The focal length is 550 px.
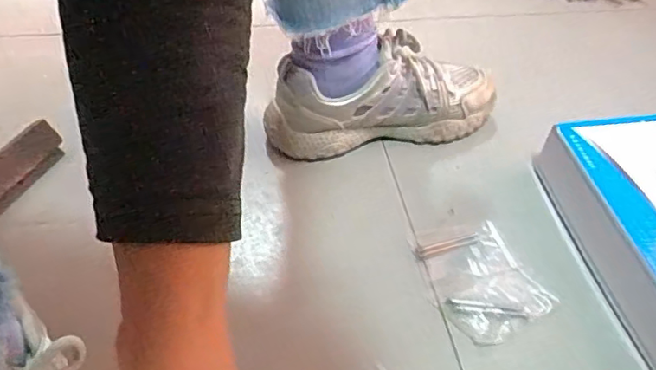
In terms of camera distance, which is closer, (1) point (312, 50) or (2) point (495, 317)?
(2) point (495, 317)

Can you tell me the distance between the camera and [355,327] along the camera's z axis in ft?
1.347

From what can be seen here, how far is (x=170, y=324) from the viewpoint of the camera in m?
0.204

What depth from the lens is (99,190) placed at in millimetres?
238

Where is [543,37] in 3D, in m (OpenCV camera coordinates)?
(0.320, -0.217, 0.815)

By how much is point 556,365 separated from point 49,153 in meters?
0.482

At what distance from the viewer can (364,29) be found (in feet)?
1.548

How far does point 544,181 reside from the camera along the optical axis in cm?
53.1

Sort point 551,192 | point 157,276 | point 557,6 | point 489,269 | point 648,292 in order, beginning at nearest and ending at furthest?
point 157,276 < point 648,292 < point 489,269 < point 551,192 < point 557,6

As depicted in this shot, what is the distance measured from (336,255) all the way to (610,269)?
8.98 inches

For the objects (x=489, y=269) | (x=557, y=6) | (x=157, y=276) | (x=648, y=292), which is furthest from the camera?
(x=557, y=6)

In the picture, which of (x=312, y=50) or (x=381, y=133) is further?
(x=381, y=133)

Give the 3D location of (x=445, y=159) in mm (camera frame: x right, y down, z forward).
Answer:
(121, -26, 562)

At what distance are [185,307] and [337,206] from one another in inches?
12.11

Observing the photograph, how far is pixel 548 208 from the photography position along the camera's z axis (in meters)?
0.520

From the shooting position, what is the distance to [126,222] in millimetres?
238

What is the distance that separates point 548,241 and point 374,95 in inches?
8.14

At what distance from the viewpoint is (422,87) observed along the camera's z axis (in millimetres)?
530

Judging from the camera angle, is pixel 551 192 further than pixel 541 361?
Yes

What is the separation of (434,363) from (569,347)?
111 millimetres

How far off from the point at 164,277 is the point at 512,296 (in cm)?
32.0

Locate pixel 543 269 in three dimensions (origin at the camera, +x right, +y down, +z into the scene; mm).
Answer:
(188, 73, 465)

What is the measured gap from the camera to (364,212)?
1.645 feet
